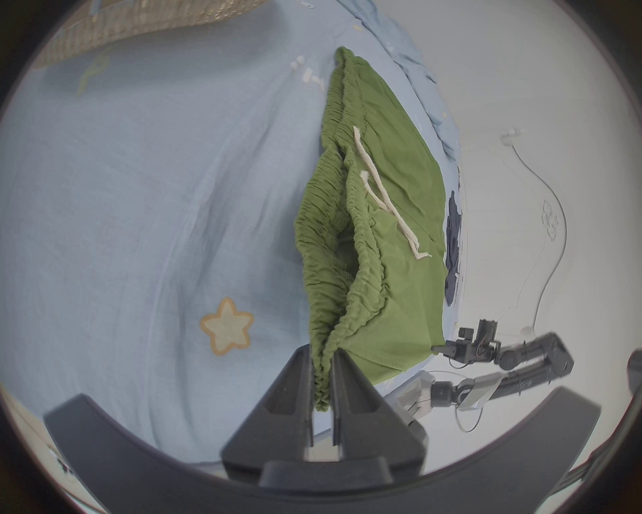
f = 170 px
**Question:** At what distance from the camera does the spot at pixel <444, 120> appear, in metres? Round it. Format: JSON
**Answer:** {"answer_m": 0.51}

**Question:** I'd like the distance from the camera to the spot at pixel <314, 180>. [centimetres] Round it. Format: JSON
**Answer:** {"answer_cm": 12}

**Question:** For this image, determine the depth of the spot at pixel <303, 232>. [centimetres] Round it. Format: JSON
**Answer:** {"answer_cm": 11}

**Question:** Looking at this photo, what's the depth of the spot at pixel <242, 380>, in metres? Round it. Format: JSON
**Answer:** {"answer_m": 0.10}

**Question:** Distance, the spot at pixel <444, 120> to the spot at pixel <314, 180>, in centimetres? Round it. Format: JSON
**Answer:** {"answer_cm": 84}

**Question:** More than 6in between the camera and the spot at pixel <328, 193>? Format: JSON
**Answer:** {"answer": false}

